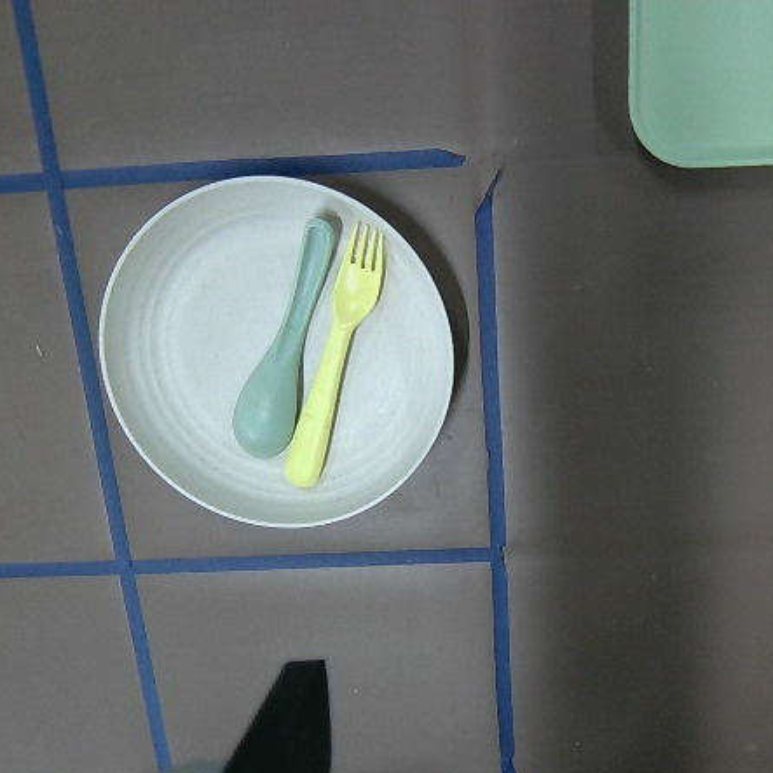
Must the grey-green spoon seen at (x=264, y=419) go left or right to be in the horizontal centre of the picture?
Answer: Right
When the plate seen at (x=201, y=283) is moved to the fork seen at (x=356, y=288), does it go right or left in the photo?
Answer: Right
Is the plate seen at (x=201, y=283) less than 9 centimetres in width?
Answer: No
